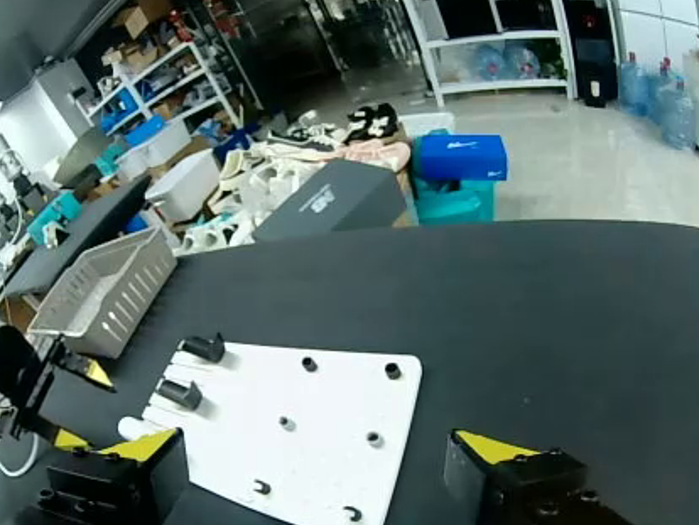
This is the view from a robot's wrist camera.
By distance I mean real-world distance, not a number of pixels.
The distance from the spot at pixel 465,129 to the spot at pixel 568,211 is 116 cm.
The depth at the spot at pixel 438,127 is 151 cm.
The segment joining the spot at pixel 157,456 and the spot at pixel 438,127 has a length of 165 cm.
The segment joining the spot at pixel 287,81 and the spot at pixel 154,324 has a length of 470 cm.
